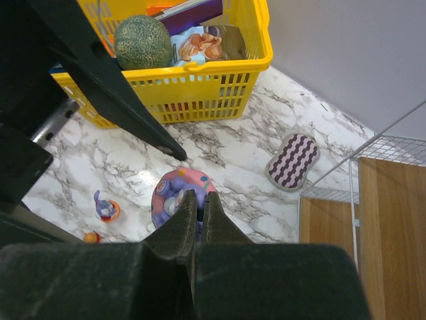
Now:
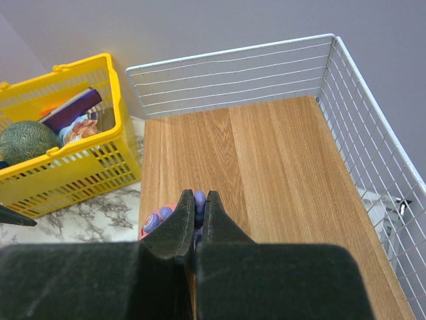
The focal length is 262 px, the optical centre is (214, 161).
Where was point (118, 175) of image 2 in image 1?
[224, 107]
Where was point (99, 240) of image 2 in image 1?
[187, 170]
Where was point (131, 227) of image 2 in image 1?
[223, 166]
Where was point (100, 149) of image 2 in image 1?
[232, 77]
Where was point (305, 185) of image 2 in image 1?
out of view
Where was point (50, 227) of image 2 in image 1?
[135, 141]
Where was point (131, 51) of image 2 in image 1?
out of view
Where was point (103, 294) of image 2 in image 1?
on the gripper
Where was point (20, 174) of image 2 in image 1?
[140, 81]
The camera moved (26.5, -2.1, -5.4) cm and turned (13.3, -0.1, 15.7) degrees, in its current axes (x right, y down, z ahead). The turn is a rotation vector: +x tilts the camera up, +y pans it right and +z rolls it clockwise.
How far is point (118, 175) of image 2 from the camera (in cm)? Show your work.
Same point in image 1: (224, 107)
Lens distortion: small
With the camera's turn undone = (224, 107) rotated by (-13.3, 0.1, -15.7) degrees = (218, 167)
Disparity in x = 218 - 118 = 100 px
Pixels from centre = 218 - 214 = 4 px
Depth = (focal length * move right - pixels from centre * move ahead) / disparity = (262 * 26.5 - 4 * (-5.4)) / 100 = (6943 - (-21.6)) / 100 = 6964.6 / 100 = 69.6 cm
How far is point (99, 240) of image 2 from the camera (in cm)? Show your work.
Same point in image 1: (187, 170)
Lens distortion: small
With the camera's turn undone = (187, 170) rotated by (-13.3, 0.1, -15.7) degrees = (199, 239)
Disparity in x = 199 - 99 = 100 px
Pixels from centre = 199 - 214 = -15 px
Depth = (focal length * move right - pixels from centre * move ahead) / disparity = (262 * 26.5 - (-15) * (-5.4)) / 100 = (6943 - 81) / 100 = 6862 / 100 = 68.6 cm
